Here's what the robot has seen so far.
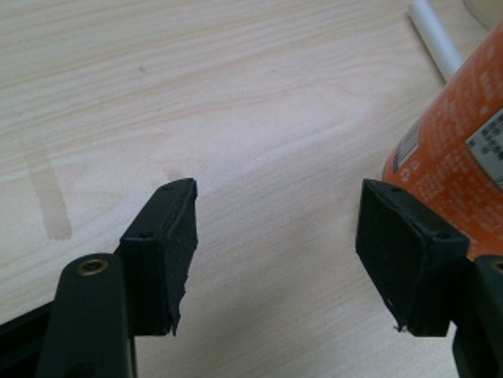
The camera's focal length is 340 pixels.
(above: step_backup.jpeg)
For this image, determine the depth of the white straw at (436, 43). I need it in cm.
19.4

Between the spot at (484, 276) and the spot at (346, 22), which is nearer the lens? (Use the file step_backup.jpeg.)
spot at (484, 276)

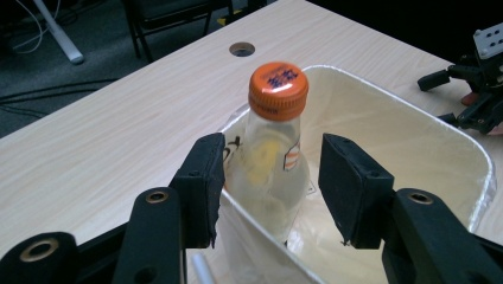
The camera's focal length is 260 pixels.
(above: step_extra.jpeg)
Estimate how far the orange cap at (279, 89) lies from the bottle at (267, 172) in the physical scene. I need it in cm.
5.6

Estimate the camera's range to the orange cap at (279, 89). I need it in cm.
11.5

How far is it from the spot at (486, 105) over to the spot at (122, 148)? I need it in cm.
47.7

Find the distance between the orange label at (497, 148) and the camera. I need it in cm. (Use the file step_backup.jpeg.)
7.5

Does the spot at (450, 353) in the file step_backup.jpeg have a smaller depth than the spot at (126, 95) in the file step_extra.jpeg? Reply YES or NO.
YES

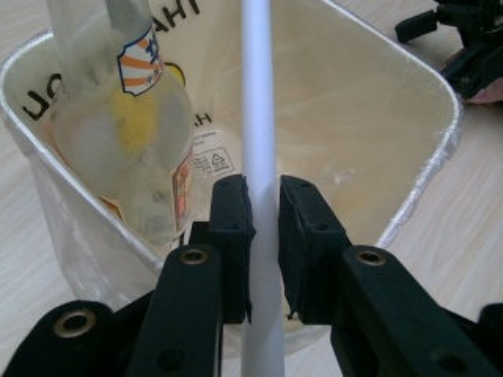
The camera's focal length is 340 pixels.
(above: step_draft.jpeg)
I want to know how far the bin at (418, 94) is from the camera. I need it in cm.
17.8

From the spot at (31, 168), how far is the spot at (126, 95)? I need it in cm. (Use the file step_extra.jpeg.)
16.1

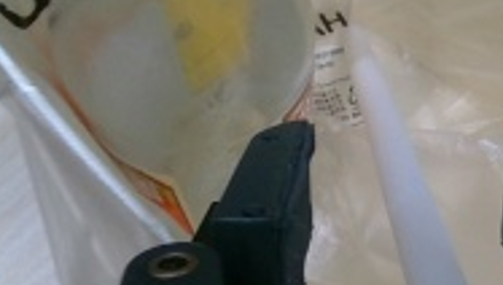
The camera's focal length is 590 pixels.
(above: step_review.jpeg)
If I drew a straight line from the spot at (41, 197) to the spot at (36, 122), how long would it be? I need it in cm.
15.7

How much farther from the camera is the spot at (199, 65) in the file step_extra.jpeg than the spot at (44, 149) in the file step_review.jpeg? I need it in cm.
34.2

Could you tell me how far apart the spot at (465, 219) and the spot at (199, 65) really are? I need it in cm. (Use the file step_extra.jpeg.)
42.1

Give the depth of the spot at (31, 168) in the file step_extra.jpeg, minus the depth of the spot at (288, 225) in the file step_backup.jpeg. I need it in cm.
18.4

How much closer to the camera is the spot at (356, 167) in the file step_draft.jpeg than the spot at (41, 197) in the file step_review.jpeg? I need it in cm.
6.5

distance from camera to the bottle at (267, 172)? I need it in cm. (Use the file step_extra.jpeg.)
15.3

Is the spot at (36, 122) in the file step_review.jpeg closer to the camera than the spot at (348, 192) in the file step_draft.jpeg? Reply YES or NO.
YES

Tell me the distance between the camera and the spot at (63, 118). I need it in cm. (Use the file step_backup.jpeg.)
16.4

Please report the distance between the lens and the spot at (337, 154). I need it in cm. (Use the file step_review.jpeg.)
25.3

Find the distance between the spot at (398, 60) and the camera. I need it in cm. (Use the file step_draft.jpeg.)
17.7

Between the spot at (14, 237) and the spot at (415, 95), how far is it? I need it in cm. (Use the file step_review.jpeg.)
18.2

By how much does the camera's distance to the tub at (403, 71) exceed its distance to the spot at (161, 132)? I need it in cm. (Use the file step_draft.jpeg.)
4.0

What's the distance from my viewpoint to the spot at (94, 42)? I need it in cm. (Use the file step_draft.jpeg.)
10.5

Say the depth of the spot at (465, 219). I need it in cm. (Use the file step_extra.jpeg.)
15.2

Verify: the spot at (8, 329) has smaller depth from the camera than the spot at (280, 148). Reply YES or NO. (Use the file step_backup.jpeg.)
YES

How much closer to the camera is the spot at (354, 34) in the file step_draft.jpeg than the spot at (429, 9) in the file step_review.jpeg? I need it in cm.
6.0

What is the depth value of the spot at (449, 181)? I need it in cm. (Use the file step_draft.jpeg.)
32.9

